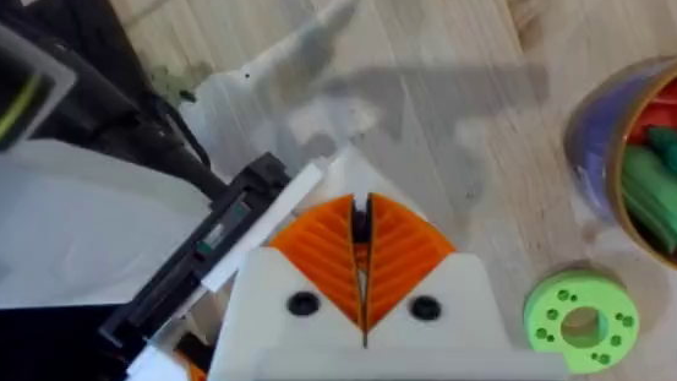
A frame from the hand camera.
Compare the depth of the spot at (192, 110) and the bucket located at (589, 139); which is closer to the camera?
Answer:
the bucket located at (589, 139)
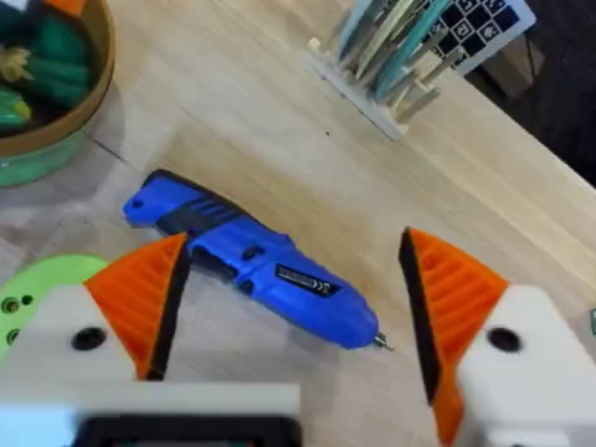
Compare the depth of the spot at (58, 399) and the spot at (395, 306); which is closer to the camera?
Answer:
the spot at (58, 399)
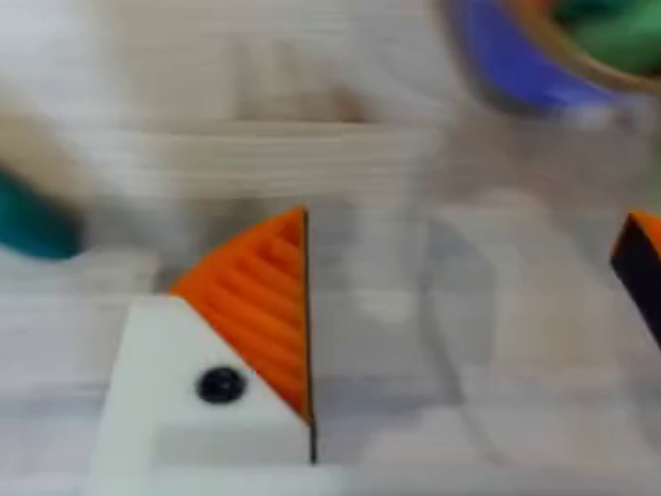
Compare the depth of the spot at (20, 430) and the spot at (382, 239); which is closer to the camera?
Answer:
the spot at (20, 430)
